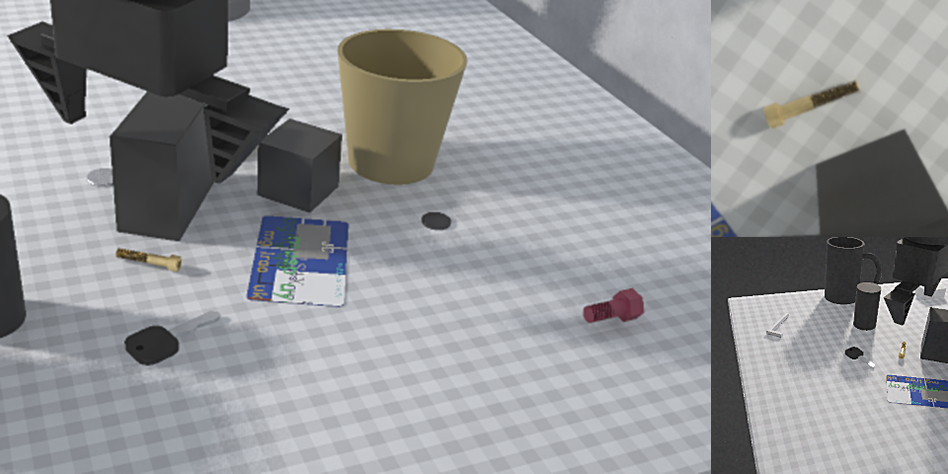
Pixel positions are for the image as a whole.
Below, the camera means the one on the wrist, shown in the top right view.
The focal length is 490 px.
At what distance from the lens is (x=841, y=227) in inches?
6.17

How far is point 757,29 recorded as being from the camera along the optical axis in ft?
0.603

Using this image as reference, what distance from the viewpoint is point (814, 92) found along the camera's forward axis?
0.194 metres

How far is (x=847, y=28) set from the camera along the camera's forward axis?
185mm
